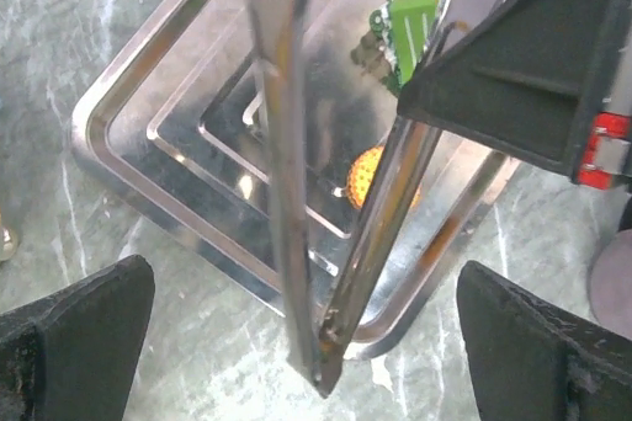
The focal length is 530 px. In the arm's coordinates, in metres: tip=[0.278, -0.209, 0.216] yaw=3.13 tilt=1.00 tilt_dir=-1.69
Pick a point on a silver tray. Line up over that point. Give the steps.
Silver tray: at (168, 138)
Spot straight below the gripper: (267, 259)
Gap right in the image ≈ -0.067 m
Gap up in the image ≈ 0.079 m
Image right, in the arm's axes = (cos(yaw), sin(yaw)) = (cos(3.13), sin(3.13)) = (-1.000, 0.012)
Image up, in the arm's axes = (-sin(yaw), cos(yaw)) = (-0.012, -1.000)
Move = gap right × image right + gap up × image up = -0.067 × (-1.000, 0.012) + 0.079 × (-0.012, -1.000) = (0.066, -0.080) m
New position = tip + move = (0.278, -0.209) + (0.066, -0.080) = (0.344, -0.289) m
Distance to move = √(0.066² + (-0.080)²) = 0.104 m
Lined up already (within 0.02 m)? 0.104 ≥ 0.02, so no
